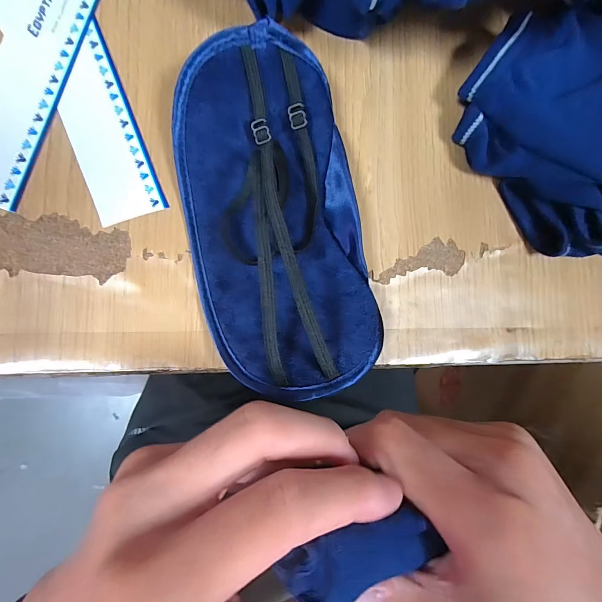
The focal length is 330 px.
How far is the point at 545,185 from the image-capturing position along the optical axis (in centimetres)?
18.7

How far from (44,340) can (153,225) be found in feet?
0.26

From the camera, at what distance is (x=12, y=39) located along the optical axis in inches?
6.59

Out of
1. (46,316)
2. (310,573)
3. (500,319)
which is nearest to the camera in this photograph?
(310,573)

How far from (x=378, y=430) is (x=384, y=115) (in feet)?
0.59

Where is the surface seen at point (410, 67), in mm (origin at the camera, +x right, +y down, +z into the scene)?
(68, -145, 202)

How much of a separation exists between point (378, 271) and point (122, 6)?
20.2cm

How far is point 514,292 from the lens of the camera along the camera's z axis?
20.3cm

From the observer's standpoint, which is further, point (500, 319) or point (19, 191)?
point (500, 319)

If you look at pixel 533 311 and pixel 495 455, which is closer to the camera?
pixel 495 455

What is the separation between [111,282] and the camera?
0.17 meters

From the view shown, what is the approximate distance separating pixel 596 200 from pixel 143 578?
26.3 cm

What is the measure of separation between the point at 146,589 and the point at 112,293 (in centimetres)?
13.0

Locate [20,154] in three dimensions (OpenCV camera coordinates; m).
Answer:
(-0.142, -0.074, 0.164)

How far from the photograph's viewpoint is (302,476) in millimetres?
96

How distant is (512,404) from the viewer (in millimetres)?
635

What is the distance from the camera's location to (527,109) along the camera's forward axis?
182 millimetres

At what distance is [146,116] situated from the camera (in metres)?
0.18

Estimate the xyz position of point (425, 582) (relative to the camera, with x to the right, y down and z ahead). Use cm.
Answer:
(4.8, 10.8, 12.4)

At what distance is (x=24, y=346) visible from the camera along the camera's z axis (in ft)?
0.53

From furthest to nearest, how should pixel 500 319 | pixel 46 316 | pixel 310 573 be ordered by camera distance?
pixel 500 319, pixel 46 316, pixel 310 573

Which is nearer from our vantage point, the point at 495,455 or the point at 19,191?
the point at 495,455

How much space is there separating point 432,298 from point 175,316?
0.15m
